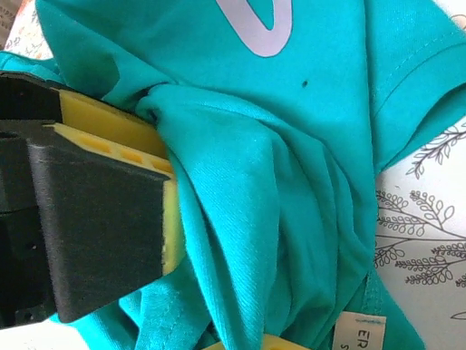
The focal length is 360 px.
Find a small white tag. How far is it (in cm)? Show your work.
Location: (358, 349)
Edge pixels: (333, 340), (382, 347)
Apparent span = sqrt((382 - 333)^2 + (347 - 340)^2) = 49 px
Real span: about 1.6 cm
Depth = focal length * real span / apparent span = 360 * 1.6 / 49 = 11.8 cm
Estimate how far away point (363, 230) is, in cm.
13.2
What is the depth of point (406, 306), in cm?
12.4
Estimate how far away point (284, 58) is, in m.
0.15
